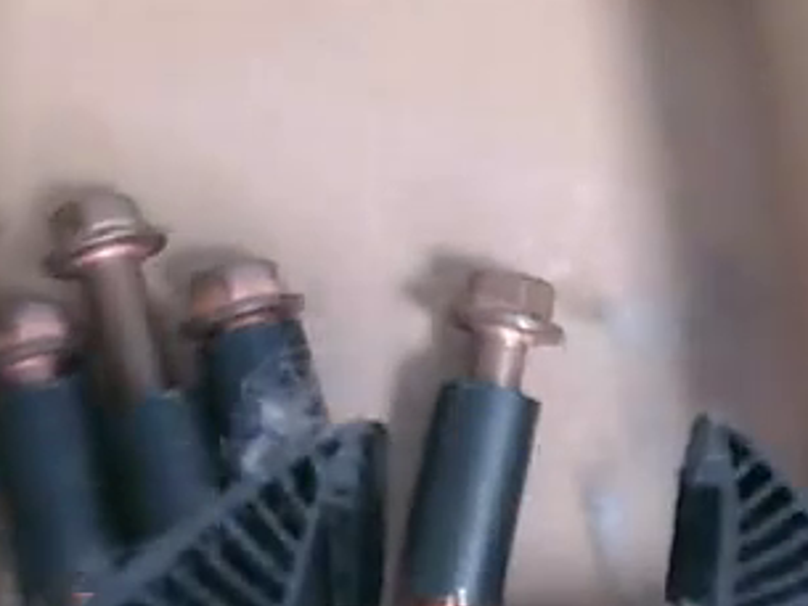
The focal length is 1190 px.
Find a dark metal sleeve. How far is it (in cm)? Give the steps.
Location: (467, 498)
Edge pixels: (449, 596), (489, 385)
Size in the image = sqrt((489 - 449)^2 + (596 - 385)^2) = 215 px
Real size ≈ 3.3 cm
Depth = focal length * real size / size in the image = 1190 * 3.3 / 215 = 18.3 cm
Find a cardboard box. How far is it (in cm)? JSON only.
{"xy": [396, 9], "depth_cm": 22.7}
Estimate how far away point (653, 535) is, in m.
0.20
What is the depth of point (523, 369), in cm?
19.9
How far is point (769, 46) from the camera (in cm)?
21.6
